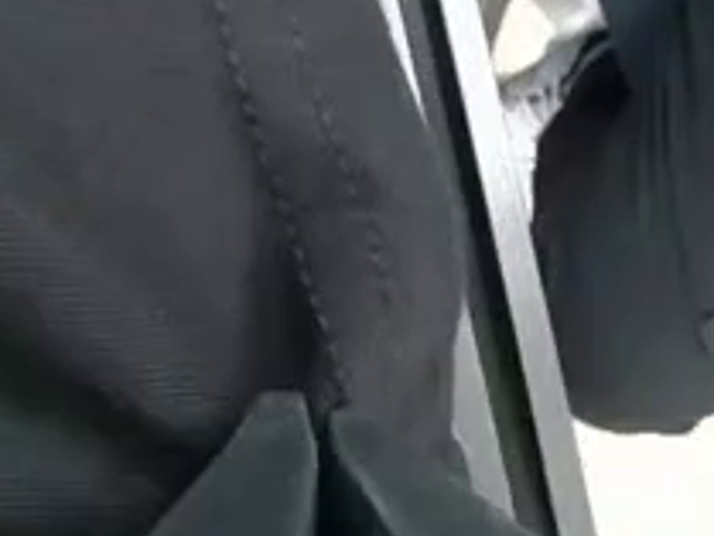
If I drew a straight line from pixel <162, 367> to pixel <257, 462>, how long would it be in mm? Leave out the unit.
25
If I drew a straight line from pixel <11, 278> to pixel <107, 326>, how long would it be in mm? Leave out the unit.
11
If I drew a straight line from pixel <196, 411> to pixel <203, 336>, how long would it be in mm? Leave out the unit.
8
Pixel <257, 462> and pixel <343, 367>: which of them is farther from the lens?
pixel <343, 367>
